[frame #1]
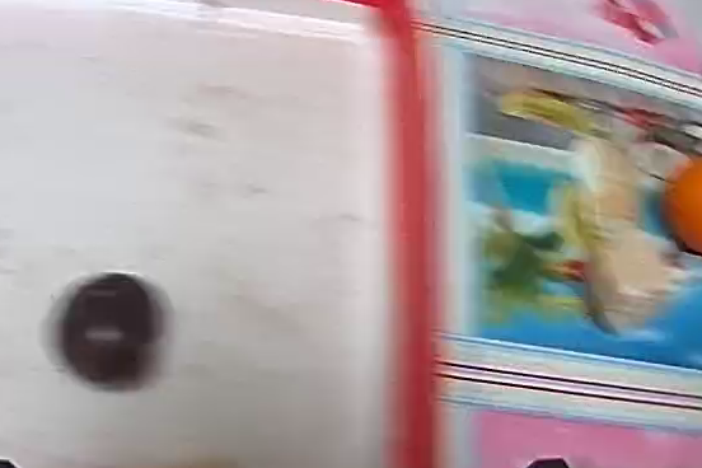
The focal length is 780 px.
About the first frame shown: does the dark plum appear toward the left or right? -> left
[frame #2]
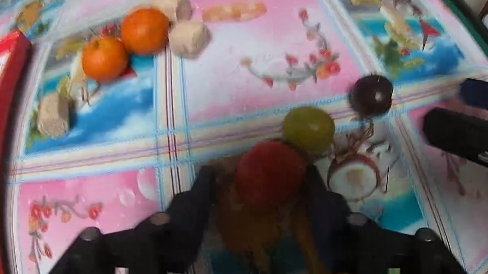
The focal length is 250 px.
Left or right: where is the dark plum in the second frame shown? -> right
